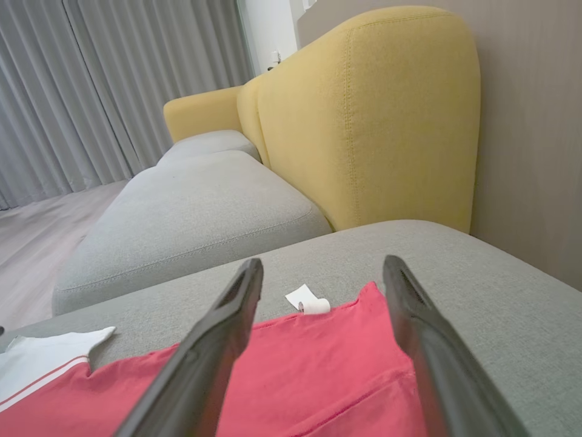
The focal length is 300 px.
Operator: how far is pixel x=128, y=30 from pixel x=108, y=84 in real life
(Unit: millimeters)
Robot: 535
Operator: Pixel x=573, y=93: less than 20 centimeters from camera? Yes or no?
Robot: no
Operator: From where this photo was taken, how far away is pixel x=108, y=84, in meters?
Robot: 3.167
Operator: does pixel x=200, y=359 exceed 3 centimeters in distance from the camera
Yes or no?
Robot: yes
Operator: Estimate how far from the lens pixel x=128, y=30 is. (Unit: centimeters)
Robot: 307.0
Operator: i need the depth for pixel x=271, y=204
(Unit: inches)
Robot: 26.5
